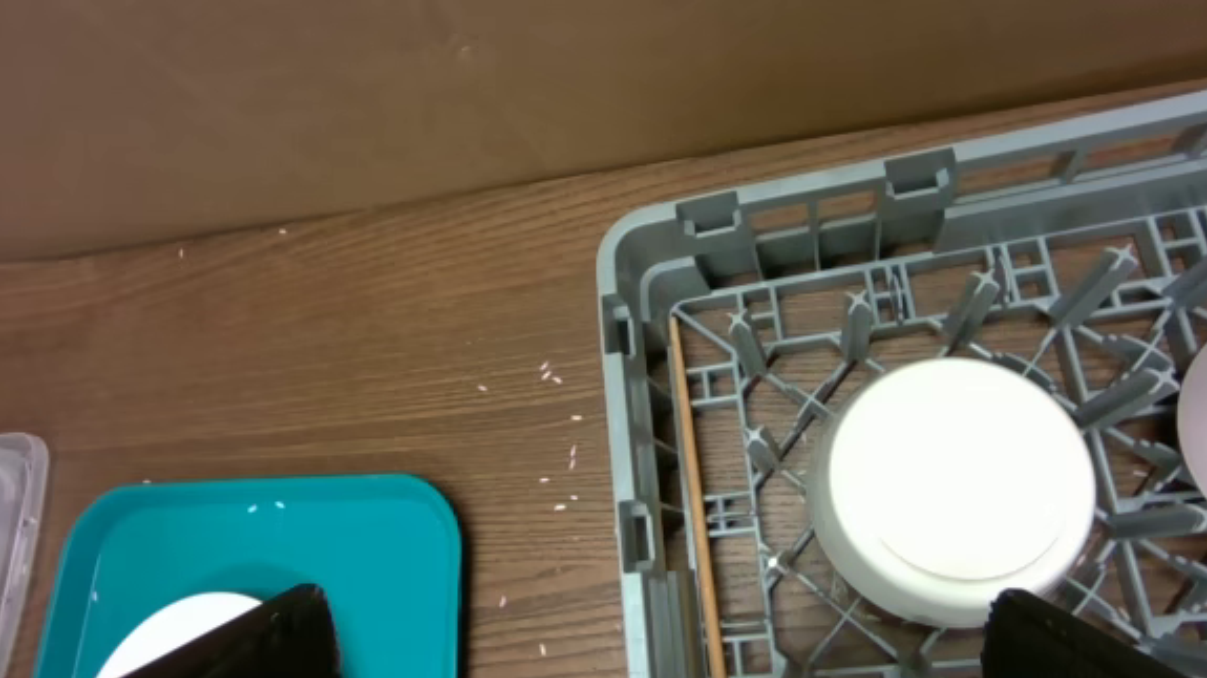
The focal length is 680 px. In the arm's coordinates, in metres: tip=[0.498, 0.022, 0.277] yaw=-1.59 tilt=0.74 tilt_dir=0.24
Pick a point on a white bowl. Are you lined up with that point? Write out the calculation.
White bowl: pixel (949, 475)
Spot straight below the gripper: (778, 586)
Gap right in the image ≈ 0.073 m
Gap up in the image ≈ 0.043 m
Image right, in the arm's axes = (cos(yaw), sin(yaw)) = (cos(-1.59), sin(-1.59)) = (-0.019, -1.000)
Image up, in the arm's axes = (-sin(yaw), cos(yaw)) = (1.000, -0.019)
Move = gap right × image right + gap up × image up = 0.073 × (-0.019, -1.000) + 0.043 × (1.000, -0.019) = (0.042, -0.074) m
Target = tip + move = (0.498, 0.022) + (0.042, -0.074) = (0.540, -0.052) m
Distance to move = √(0.042² + (-0.074)²) = 0.085 m
Lined up (within 0.02 m)? 0.085 ≥ 0.02, so no
